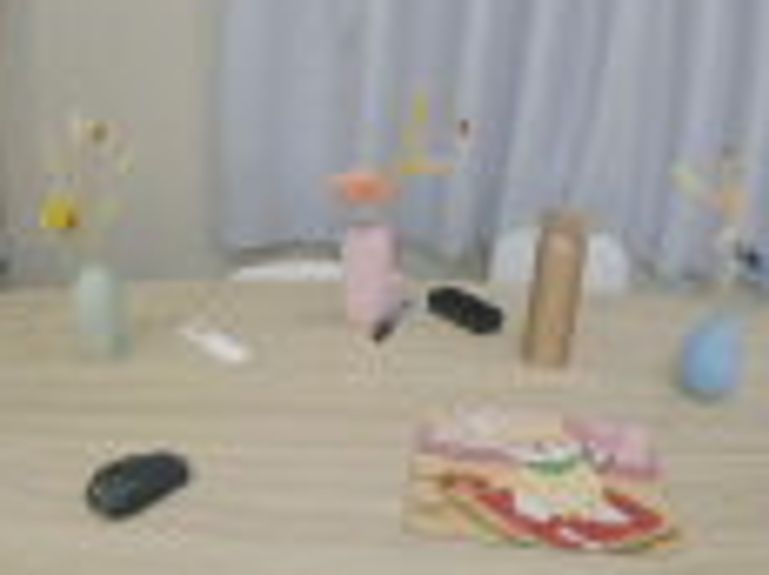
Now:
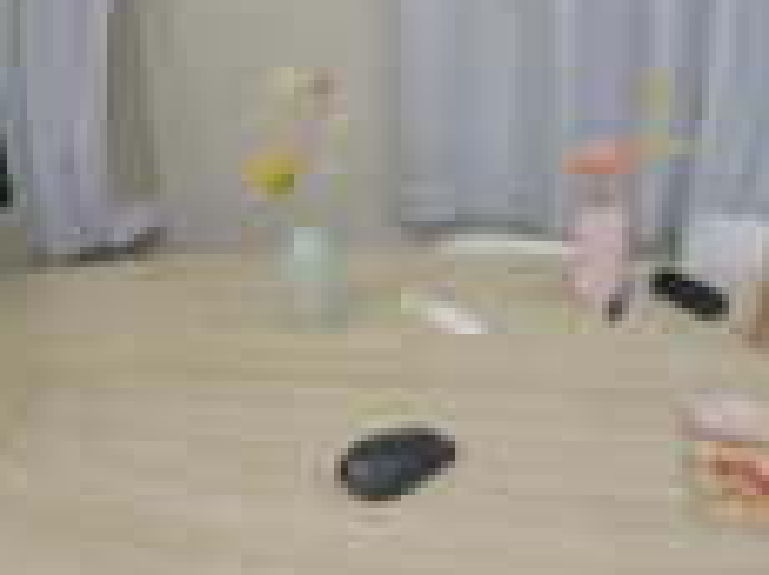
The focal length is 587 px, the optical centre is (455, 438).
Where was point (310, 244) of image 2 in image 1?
[94, 281]
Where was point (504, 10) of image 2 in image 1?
[322, 36]
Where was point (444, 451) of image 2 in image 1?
[178, 472]
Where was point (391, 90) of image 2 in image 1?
[212, 119]
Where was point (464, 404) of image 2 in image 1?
[213, 427]
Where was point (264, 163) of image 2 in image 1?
[52, 208]
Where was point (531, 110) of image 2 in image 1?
[342, 134]
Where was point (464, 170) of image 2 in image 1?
[278, 196]
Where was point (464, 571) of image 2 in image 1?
out of view
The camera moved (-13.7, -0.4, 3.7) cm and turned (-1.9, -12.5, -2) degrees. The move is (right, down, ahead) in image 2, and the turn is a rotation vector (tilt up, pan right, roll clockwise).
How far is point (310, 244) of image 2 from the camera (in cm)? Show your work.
In image 1: (94, 281)
Lens distortion: too large to triangulate
Depth ≈ 66.5 cm
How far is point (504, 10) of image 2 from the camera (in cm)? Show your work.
In image 1: (322, 36)
Lens distortion: too large to triangulate
Depth ≈ 99.2 cm
